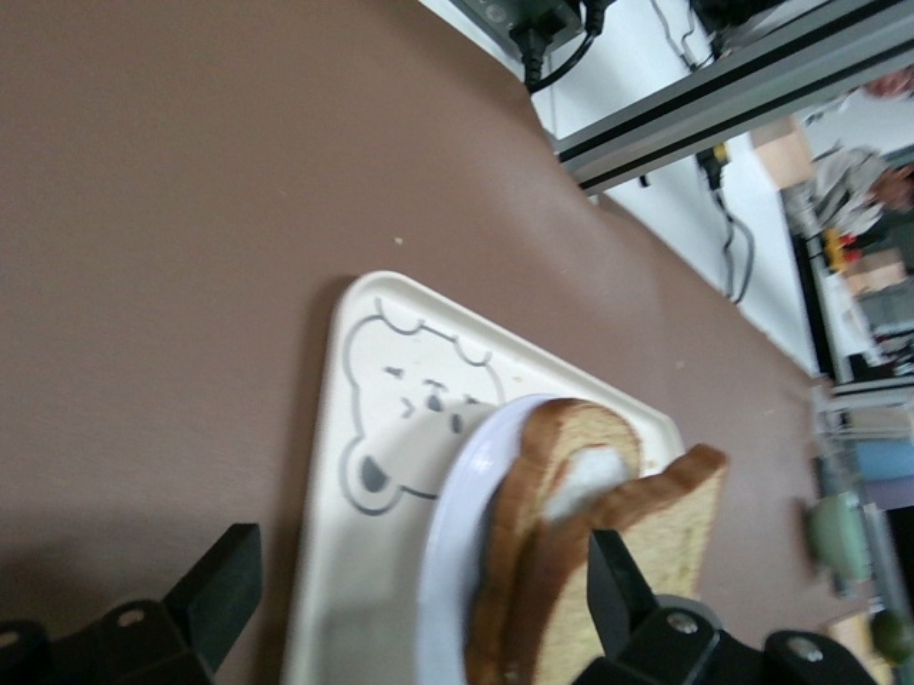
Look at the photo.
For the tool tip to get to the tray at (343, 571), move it 0.04 m left, 0.03 m down and 0.06 m forward.
